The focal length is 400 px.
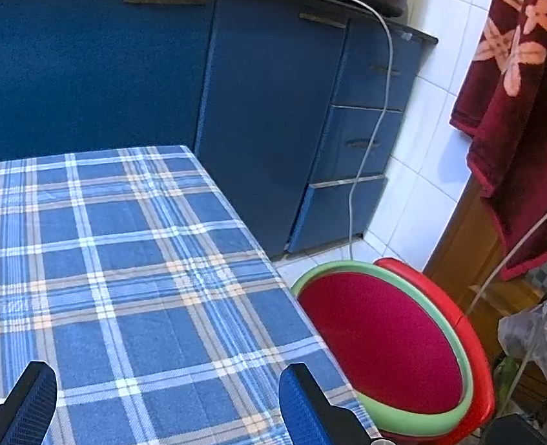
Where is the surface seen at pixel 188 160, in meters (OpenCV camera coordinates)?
(-0.104, -0.078, 0.486)

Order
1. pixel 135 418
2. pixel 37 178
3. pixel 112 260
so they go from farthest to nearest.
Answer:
pixel 37 178, pixel 112 260, pixel 135 418

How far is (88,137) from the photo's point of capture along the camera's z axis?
2.086ft

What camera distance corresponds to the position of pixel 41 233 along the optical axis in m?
0.32

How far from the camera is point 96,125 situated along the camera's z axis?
634mm

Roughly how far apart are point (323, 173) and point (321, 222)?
0.619 ft

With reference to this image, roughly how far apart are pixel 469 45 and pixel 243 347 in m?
1.15

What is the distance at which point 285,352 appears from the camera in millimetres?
283

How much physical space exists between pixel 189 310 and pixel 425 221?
115.6 cm

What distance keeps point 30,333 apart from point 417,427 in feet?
1.06

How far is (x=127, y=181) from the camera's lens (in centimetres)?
41.6

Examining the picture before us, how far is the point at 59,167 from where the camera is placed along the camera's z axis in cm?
41.1

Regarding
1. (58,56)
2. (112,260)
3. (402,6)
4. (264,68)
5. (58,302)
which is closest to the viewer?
(58,302)

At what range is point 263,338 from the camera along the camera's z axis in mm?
287

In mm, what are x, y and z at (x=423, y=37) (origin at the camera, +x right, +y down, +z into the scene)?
(476, -545, 1044)

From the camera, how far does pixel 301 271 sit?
1250mm

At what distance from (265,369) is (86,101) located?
54.6cm

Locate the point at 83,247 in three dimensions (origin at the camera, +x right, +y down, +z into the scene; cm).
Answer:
(-16.2, 2.0, 31.5)

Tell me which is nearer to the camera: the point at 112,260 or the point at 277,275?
the point at 112,260

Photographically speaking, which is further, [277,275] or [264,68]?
[264,68]

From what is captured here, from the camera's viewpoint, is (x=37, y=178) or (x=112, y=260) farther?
(x=37, y=178)

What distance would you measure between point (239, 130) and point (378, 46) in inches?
18.80

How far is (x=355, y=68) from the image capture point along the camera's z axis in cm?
97.3
